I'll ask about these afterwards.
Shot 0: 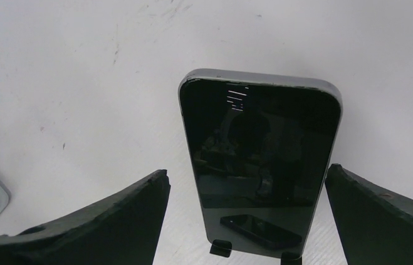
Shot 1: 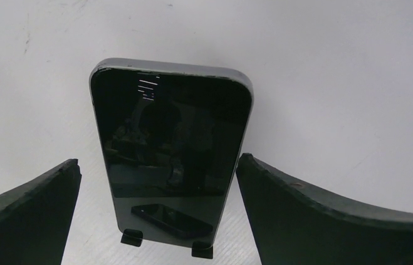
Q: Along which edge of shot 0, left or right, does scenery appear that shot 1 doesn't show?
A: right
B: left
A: B
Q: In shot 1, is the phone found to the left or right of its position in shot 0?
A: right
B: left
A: B
